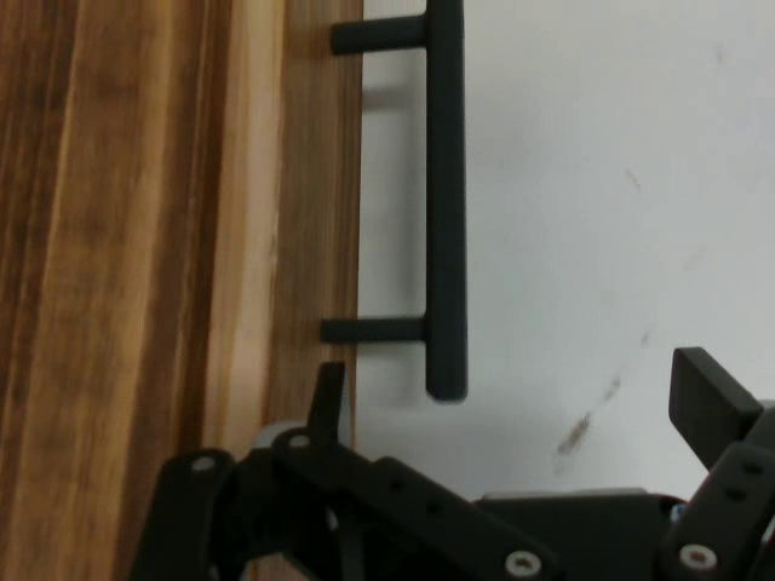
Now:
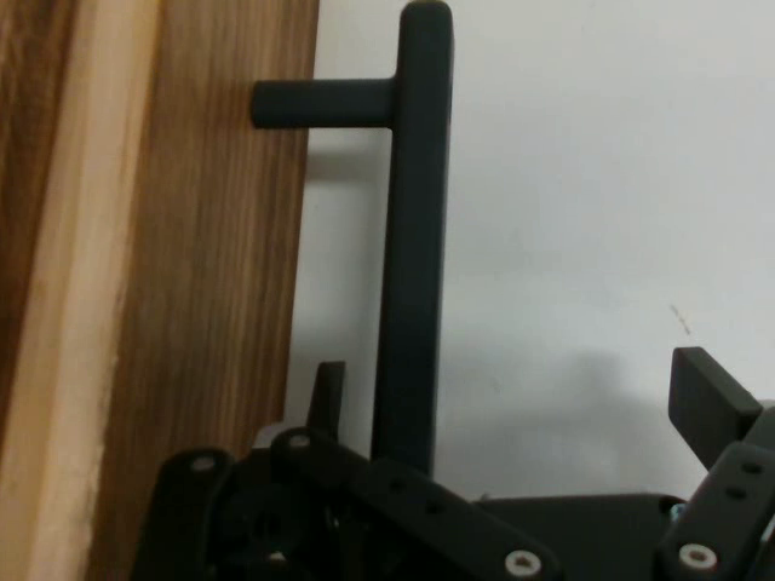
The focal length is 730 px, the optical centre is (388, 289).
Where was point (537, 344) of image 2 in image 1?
[531, 210]
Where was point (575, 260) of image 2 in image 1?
[556, 153]
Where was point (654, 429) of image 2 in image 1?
[614, 257]
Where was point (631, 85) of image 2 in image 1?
[589, 32]
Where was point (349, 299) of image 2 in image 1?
[398, 193]
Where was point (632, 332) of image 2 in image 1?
[597, 196]
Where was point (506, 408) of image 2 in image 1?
[513, 254]
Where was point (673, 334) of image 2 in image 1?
[625, 195]
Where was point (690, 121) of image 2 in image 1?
[631, 53]
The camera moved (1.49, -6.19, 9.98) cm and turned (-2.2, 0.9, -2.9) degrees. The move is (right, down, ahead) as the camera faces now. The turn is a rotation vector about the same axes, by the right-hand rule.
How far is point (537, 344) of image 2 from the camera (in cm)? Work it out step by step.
In image 1: (531, 210)
Lens distortion: small
Corrected for the turn = (531, 210) rotated by (2.2, -0.9, 2.9) degrees = (524, 189)
Disparity in y = 189 - 344 = -155 px
Pixels from centre = 189 - 289 = -100 px
Depth = (focal length · move down - pixels from centre · move ahead) / disparity = (730 · (-6.19) - (-100) · 9.98) / (-155) = (-4518.7 - (-998)) / (-155) = -3520.7 / (-155) = 22.7 cm
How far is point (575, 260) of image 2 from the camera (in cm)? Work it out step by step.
In image 1: (556, 153)
Lens distortion: small
Corrected for the turn = (556, 153) rotated by (2.2, -0.9, 2.9) degrees = (553, 133)
Disparity in y = 133 - 260 = -127 px
Pixels from centre = 133 - 289 = -156 px
Depth = (focal length · move down - pixels from centre · move ahead) / disparity = (730 · (-6.19) - (-156) · 9.98) / (-127) = (-4518.7 - (-1556.88)) / (-127) = -2961.82 / (-127) = 23.3 cm
